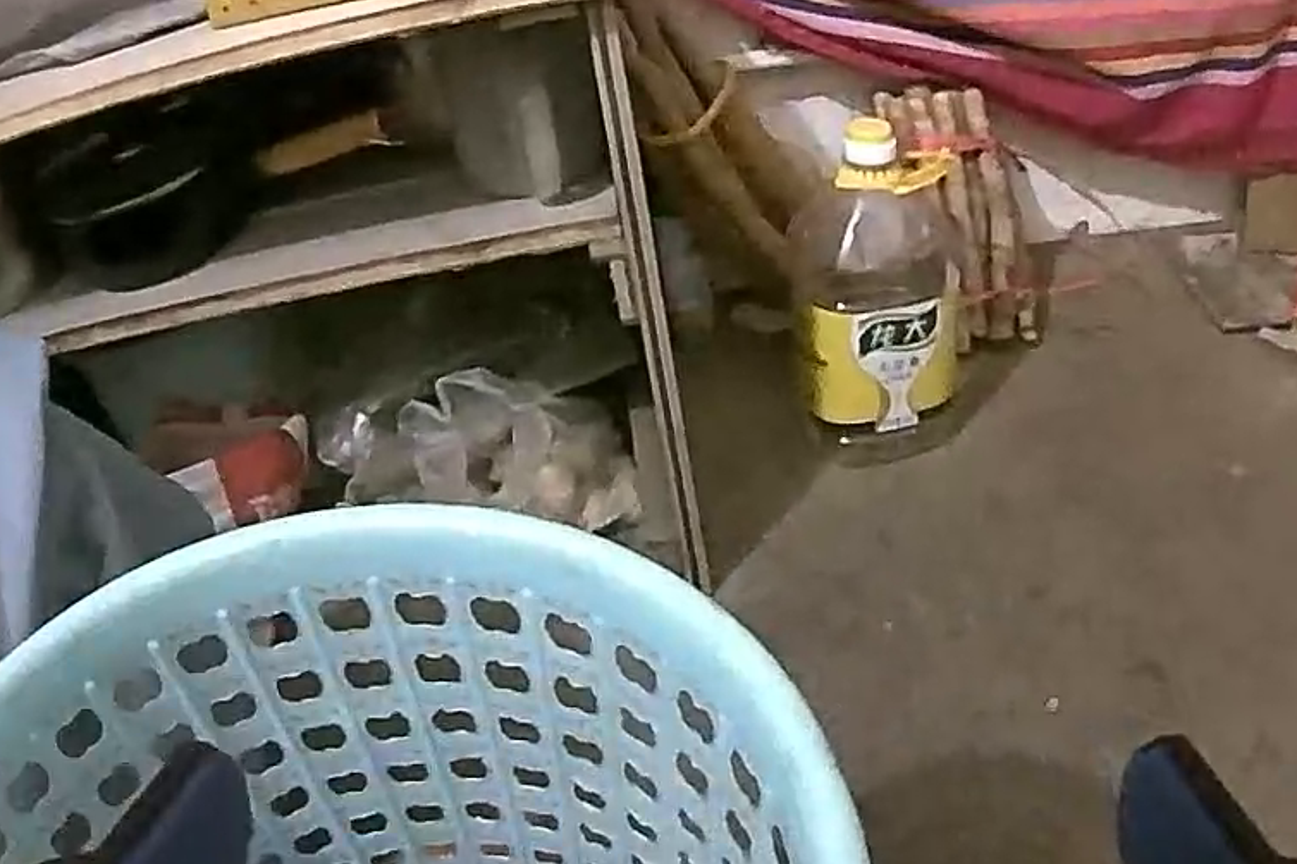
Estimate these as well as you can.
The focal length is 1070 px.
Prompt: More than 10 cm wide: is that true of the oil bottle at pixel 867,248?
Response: yep

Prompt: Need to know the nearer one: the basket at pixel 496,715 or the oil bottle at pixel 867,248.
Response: basket

